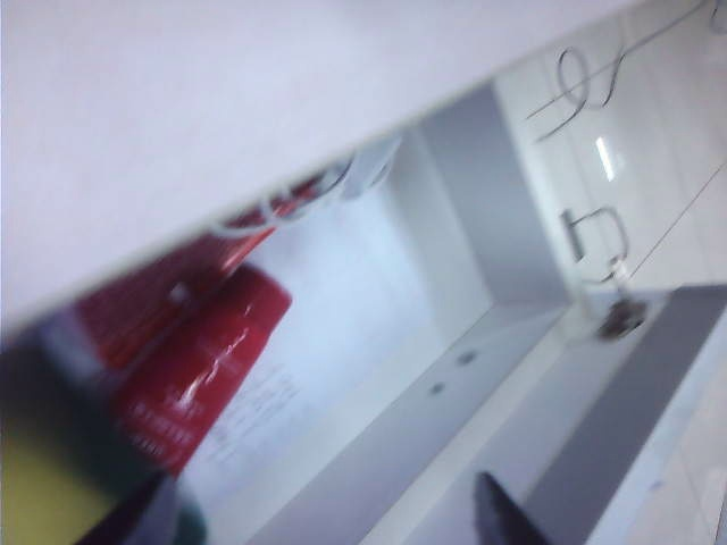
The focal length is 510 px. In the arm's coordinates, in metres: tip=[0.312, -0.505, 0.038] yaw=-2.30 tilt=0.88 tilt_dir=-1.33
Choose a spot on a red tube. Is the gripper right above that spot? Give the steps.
Red tube: pixel (198, 369)
Where the gripper would land: (145, 414)
Gap right in the image ≈ 0.018 m
Gap up in the image ≈ 0.019 m
Image right, in the arm's axes = (cos(yaw), sin(yaw)) = (cos(-2.30), sin(-2.30)) = (-0.666, -0.746)
Image up, in the arm's axes = (-sin(yaw), cos(yaw)) = (0.746, -0.666)
Move = gap right × image right + gap up × image up = 0.018 × (-0.666, -0.746) + 0.019 × (0.746, -0.666) = (0.002, -0.026) m
Target = tip + move = (0.312, -0.505) + (0.002, -0.026) = (0.314, -0.531) m
Distance to move = √(0.002² + (-0.026)²) = 0.026 m
Lined up (within 0.02 m)? 0.026 ≥ 0.02, so no
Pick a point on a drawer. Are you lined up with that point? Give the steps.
Drawer: pixel (477, 374)
Where the gripper would land: (145, 414)
Gap right in the image ≈ 0.186 m
Gap up in the image ≈ 0.020 m
Image right, in the arm's axes = (cos(yaw), sin(yaw)) = (cos(-2.30), sin(-2.30)) = (-0.666, -0.746)
Image up, in the arm's axes = (-sin(yaw), cos(yaw)) = (0.746, -0.666)
Move = gap right × image right + gap up × image up = 0.186 × (-0.666, -0.746) + 0.020 × (0.746, -0.666) = (-0.109, -0.152) m
Target = tip + move = (0.312, -0.505) + (-0.109, -0.152) = (0.203, -0.657) m
Distance to move = √((-0.109)² + (-0.152)²) = 0.187 m
Lined up (within 0.02 m)? 0.187 ≥ 0.02, so no
